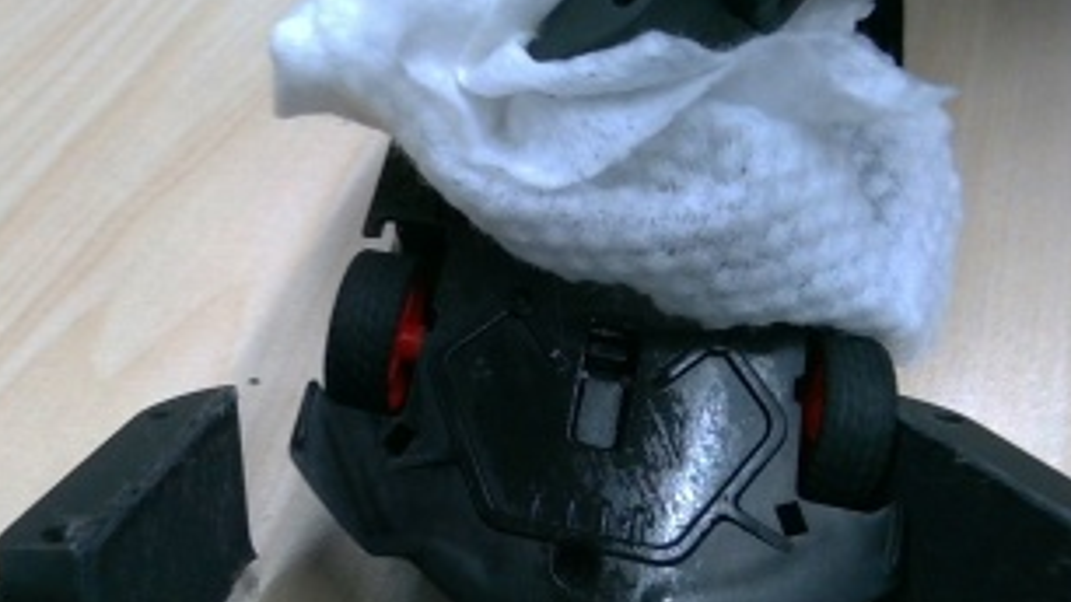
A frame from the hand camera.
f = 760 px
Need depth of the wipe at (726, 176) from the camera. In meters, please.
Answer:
It's 0.079 meters away.
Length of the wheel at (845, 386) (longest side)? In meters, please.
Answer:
It measures roughly 0.017 meters.
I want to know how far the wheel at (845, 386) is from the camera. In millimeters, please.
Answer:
Depth: 77 millimeters.
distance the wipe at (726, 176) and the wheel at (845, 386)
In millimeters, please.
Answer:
Around 25 millimeters.
